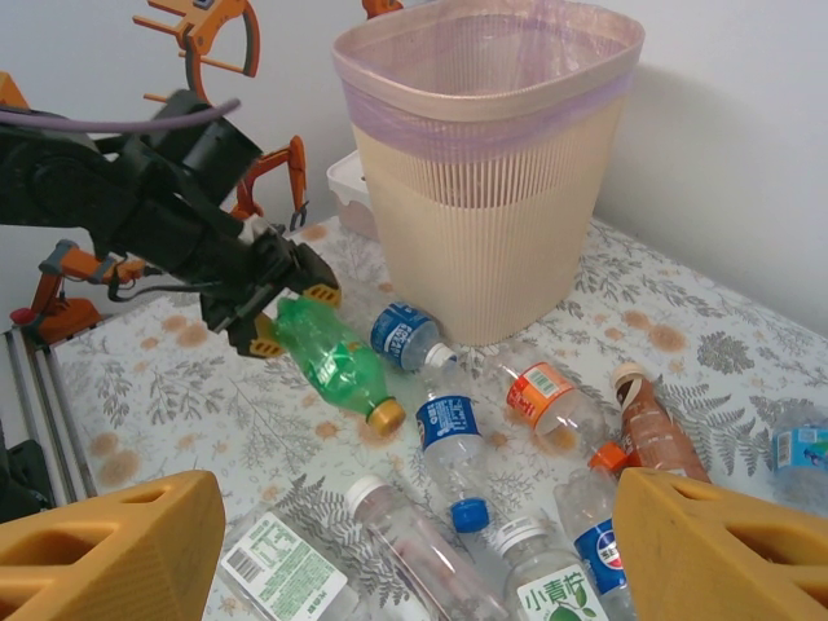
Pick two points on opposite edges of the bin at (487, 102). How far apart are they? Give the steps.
Real span ≈ 23.9 cm
Edge pixels: (370, 196), (613, 133)
Span in the image = √((613 - 370)² + (196 - 133)²) = 251 px
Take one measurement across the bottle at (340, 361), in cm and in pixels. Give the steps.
Real span ≈ 5.6 cm
Edge pixels: (314, 387), (361, 342)
Span in the image = √((361 - 314)² + (387 - 342)²) = 65 px
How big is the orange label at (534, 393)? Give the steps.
Real span ≈ 5.3 cm
Edge pixels: (518, 411), (557, 371)
Span in the image = √((557 - 518)² + (411 - 371)²) = 56 px
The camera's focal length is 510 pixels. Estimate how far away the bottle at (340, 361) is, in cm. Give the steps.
Distance = focal length · real span / span in the image = 510 · 5.6 / 65 = 43.9 cm
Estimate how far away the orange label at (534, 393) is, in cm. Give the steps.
Distance = focal length · real span / span in the image = 510 · 5.3 / 56 = 48.3 cm
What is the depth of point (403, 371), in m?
0.570
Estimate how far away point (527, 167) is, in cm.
41.6
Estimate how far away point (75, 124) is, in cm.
32.5
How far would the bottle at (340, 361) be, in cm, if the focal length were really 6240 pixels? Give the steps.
Distance = focal length · real span / span in the image = 6240 · 5.6 / 65 = 537.6 cm
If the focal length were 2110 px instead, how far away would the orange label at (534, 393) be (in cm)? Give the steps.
Distance = focal length · real span / span in the image = 2110 · 5.3 / 56 = 199.7 cm
